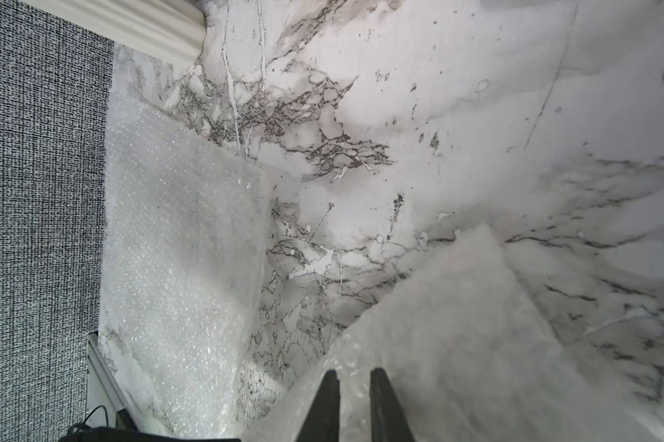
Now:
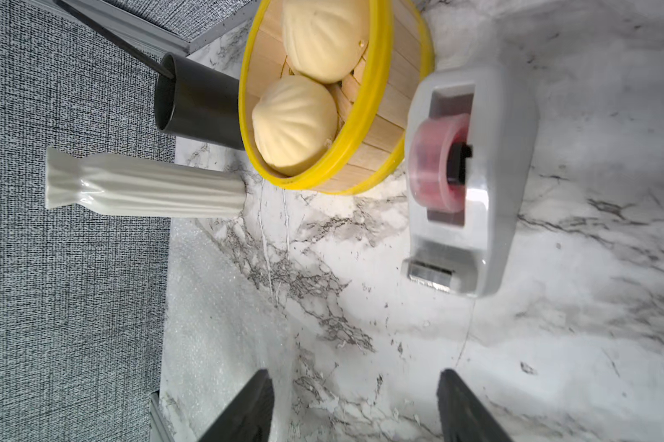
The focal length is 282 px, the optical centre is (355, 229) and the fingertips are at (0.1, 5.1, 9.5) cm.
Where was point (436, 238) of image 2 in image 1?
out of view
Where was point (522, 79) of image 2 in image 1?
out of view
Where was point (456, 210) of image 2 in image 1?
out of view
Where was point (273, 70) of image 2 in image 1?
out of view
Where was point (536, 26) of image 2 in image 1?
out of view
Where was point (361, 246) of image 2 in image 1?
[377, 18]
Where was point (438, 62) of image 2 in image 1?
out of view
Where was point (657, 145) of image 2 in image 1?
out of view
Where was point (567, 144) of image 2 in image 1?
out of view
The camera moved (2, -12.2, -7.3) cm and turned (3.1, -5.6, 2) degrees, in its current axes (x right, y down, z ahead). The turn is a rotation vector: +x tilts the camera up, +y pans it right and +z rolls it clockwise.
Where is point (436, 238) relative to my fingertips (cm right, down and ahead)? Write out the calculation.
Same point in image 1: out of view, so can't triangulate
Depth: about 16.3 cm
Right of the camera = (x - centre x) * depth / focal length = (436 - 355) * 16.3 / 282 = 4.7 cm
Down from the camera = (y - centre y) * depth / focal length = (238 - 229) * 16.3 / 282 = 0.5 cm
From the fingertips = (right, down, depth) - fingertips = (4.7, 0.5, 16.3) - (0.1, 5.1, 9.5) = (4.6, -4.6, 6.8) cm
Between the fingers? no
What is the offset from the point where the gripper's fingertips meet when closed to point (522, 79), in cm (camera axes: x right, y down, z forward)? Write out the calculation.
Same point in image 1: out of view, so can't triangulate
Depth: about 16.1 cm
Right of the camera: about 9.6 cm
Down from the camera: about -8.0 cm
From the fingertips = (right, down, depth) - fingertips = (9.6, -8.0, 16.1) - (0.1, 5.1, 9.5) = (9.5, -13.1, 6.6) cm
Between the fingers? no
